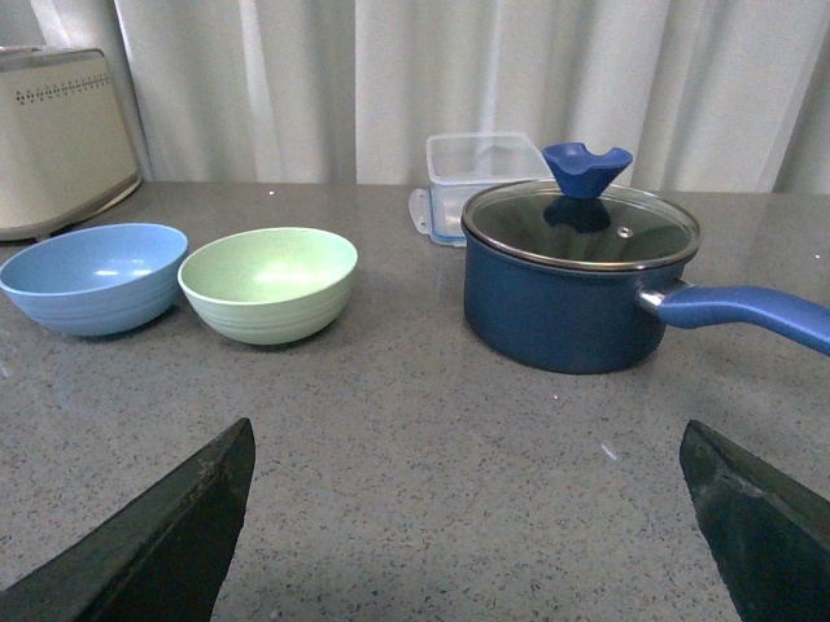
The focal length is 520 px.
Operator: State the position of the long blue handle relative to the fingertips of the gripper as x, y, z values in centimetres, with the camera axes being x right, y forward, z up.
Robot: (17.7, 15.0, 2.3)
